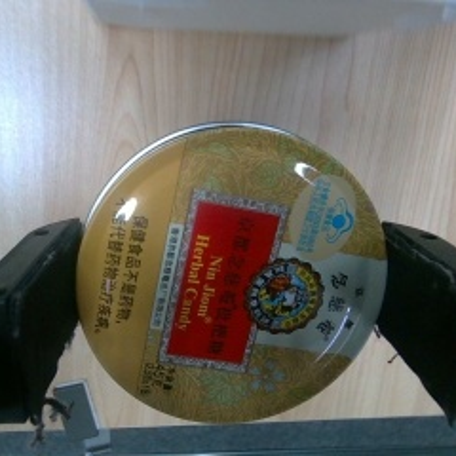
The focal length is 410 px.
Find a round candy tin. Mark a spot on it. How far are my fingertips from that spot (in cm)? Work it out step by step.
Where the fingertips would meet: pixel (218, 251), depth ≈ 11.2 cm
Round candy tin: pixel (232, 265), depth ≈ 8.3 cm
Forward = object depth − fingertip depth = 8.3 − 11.2 = -2.9 cm
Right of the fingertips ≈ 0.1 cm
Down from the fingertips ≈ 0.1 cm
Straight-line distance = √(forward² + right² + down²) = √((-2.9)² + 0.1² + 0.1²) = 2.9 cm
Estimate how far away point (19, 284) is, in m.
0.070
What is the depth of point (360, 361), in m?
0.302
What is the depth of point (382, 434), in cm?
105.1
